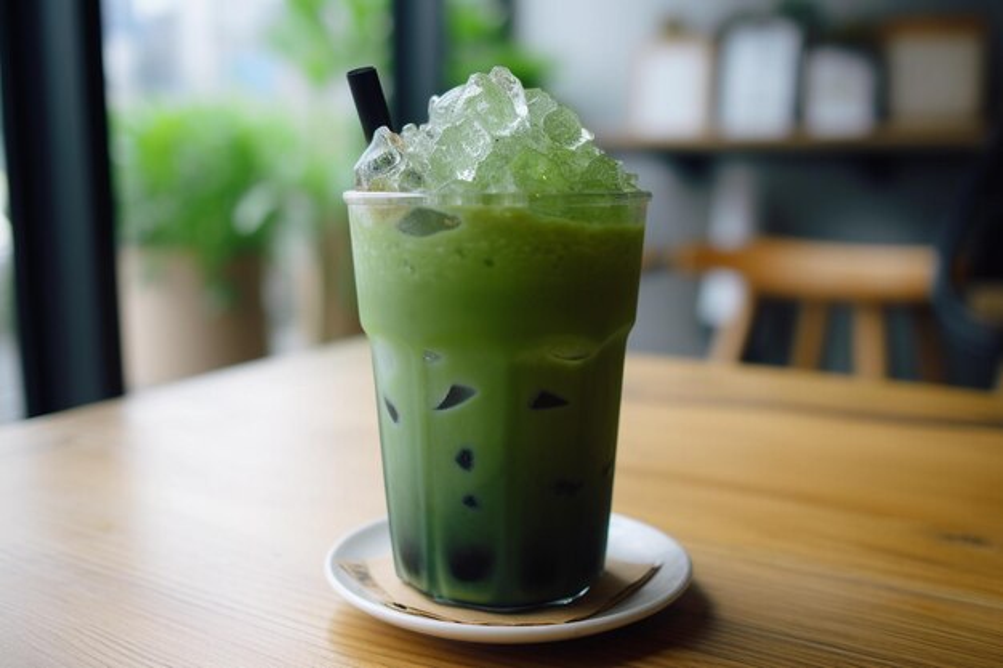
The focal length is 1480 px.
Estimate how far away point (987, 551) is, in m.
0.53
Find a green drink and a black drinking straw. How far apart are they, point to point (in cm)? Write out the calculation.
Green drink: at (499, 380), depth ~ 45.7 cm
Black drinking straw: at (369, 100), depth ~ 48.6 cm
Gap in the image plane ~ 10.0 cm
Depth gap = 48.6 - 45.7 = 2.9 cm
Straight-line distance = sqrt(gap in the image plane**2 + depth gap**2) = sqrt(10.0**2 + 2.9**2) = 10.4 cm
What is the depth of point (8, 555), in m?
0.51
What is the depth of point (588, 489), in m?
0.47
